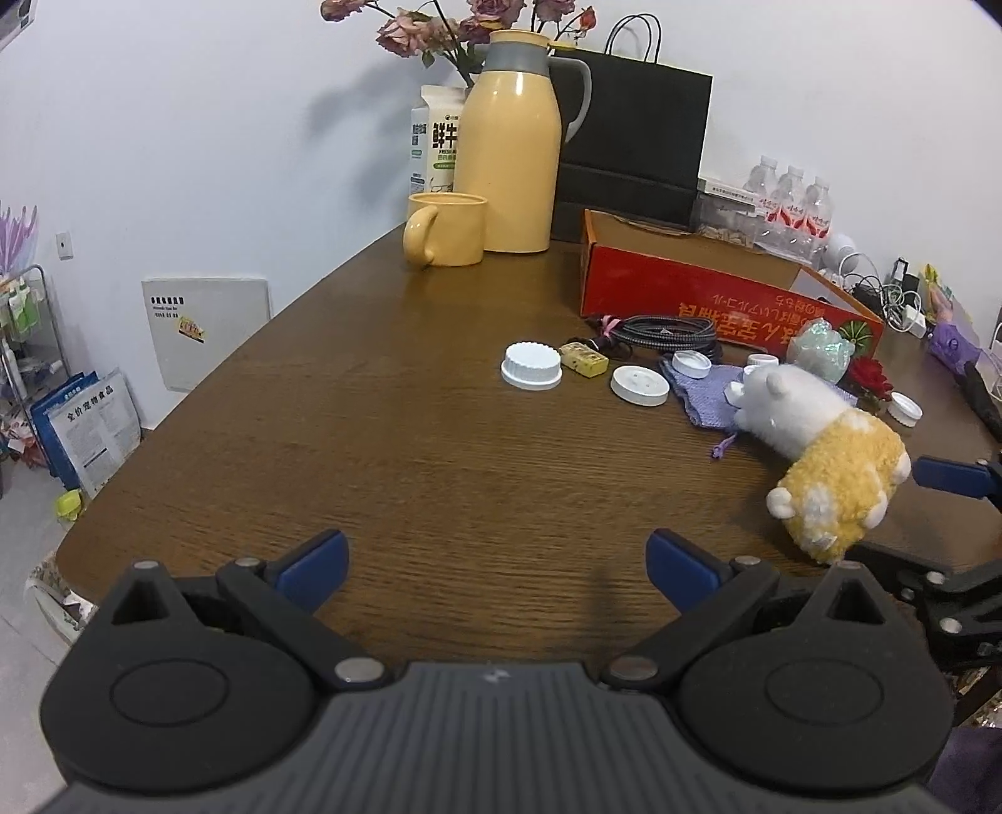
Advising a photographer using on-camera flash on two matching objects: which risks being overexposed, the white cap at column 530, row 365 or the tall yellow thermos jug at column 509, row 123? the white cap
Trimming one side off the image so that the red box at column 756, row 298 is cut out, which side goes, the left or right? right
